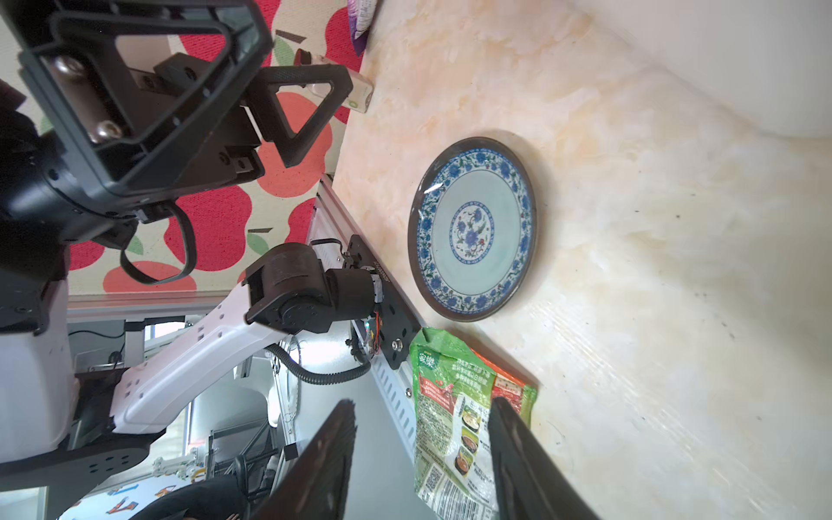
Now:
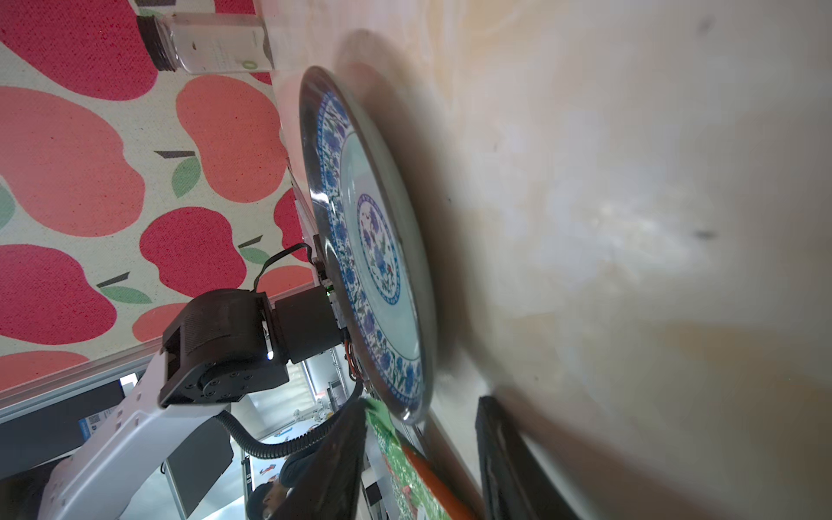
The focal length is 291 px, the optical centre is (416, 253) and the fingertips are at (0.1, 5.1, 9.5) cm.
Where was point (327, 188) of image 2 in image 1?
[429, 196]
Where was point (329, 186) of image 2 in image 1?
[431, 195]
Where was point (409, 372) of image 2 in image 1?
[480, 300]
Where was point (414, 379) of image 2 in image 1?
[487, 300]
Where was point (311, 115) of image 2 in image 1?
[452, 155]
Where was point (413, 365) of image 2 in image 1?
[486, 294]
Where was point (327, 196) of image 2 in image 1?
[426, 200]
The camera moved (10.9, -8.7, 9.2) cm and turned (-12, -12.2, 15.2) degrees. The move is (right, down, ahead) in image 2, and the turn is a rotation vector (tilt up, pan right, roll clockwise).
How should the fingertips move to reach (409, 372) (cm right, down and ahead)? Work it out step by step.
Match in image 1: (480, 300)
Lens distortion: small
Without the rotation = (480, 300) rotated by (12, 12.2, -15.2) degrees = (551, 212)
Shift in y = 212 - 372 = -160 px
Pixels from centre = 212 - 253 = -41 px
Depth = (focal length * move down - pixels from centre * move ahead) / shift = (291 * (-8.7) - (-41) * 9.2) / (-160) = (-2531.7 - (-377.2)) / (-160) = -2154.5 / (-160) = 13.5 cm
Right of the camera ~ -0.4 cm
Down from the camera ~ 5.1 cm
Offset = (right, down, depth) - fingertips = (-0.4, 5.1, 13.5) - (0.1, 5.1, 9.5) = (-0.5, 0.0, 4.0) cm
Would closing now pinch that exact spot? no
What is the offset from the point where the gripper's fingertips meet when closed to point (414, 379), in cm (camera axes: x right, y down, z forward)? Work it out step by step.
Match in image 1: (487, 300)
Lens distortion: small
Without the rotation = (487, 300) rotated by (12, 12.2, -15.2) degrees = (559, 210)
Shift in y = 210 - 379 = -169 px
Pixels from centre = 210 - 253 = -43 px
Depth = (focal length * move down - pixels from centre * move ahead) / shift = (291 * (-8.7) - (-43) * 9.2) / (-169) = (-2531.7 - (-395.6)) / (-169) = -2136.1 / (-169) = 12.6 cm
Right of the camera ~ -0.1 cm
Down from the camera ~ 5.1 cm
Offset = (right, down, depth) - fingertips = (-0.1, 5.1, 12.6) - (0.1, 5.1, 9.5) = (-0.2, 0.0, 3.1) cm
Would closing now pinch that exact spot? no
